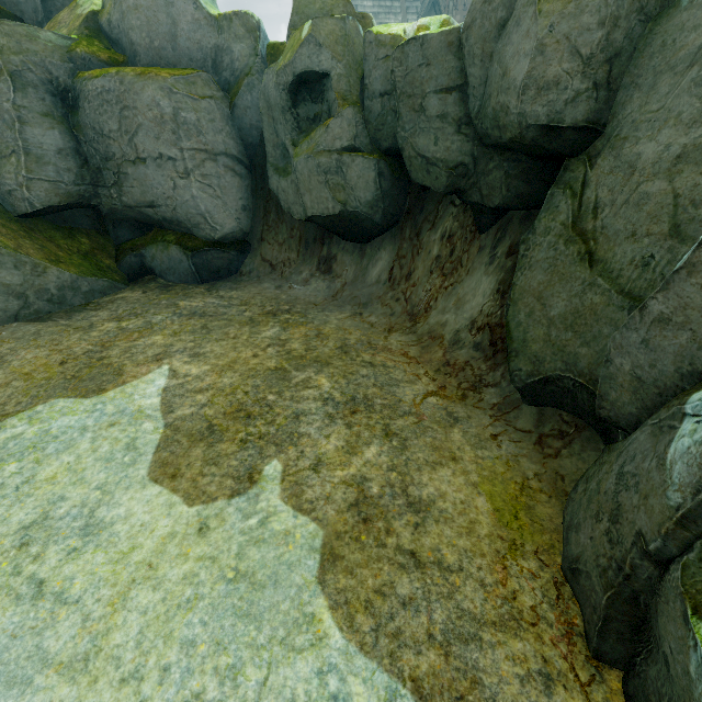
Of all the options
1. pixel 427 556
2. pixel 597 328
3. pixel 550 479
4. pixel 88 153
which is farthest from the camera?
pixel 88 153

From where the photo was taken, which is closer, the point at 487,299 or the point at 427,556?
the point at 427,556

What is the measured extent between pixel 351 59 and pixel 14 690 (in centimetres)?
1194

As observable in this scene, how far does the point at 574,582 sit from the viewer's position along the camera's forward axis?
340 cm

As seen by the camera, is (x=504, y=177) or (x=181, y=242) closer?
(x=504, y=177)

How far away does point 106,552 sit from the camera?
13.8ft

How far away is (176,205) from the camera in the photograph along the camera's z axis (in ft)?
36.8

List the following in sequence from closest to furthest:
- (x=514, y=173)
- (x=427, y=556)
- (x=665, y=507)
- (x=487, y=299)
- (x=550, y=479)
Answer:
(x=665, y=507) < (x=427, y=556) < (x=550, y=479) < (x=514, y=173) < (x=487, y=299)

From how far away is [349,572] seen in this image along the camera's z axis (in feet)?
13.1

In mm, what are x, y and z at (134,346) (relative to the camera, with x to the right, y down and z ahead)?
(-5193, -118, 8414)

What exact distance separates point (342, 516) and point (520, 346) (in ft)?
12.8

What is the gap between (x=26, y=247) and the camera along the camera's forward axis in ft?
31.9

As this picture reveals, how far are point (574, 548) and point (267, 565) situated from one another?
3.26 meters

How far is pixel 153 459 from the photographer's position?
17.8ft

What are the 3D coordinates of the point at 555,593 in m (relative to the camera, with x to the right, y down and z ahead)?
(2.21, 2.62, 3.79)

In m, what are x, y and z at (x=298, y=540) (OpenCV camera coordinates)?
(-0.64, 2.33, 4.33)

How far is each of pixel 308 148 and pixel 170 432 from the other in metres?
7.62

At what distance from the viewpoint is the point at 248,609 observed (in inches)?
145

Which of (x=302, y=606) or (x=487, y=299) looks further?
(x=487, y=299)

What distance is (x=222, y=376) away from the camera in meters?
7.32

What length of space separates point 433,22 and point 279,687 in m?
11.2

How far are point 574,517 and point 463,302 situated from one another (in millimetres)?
5327

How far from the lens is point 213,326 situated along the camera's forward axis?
30.5 feet
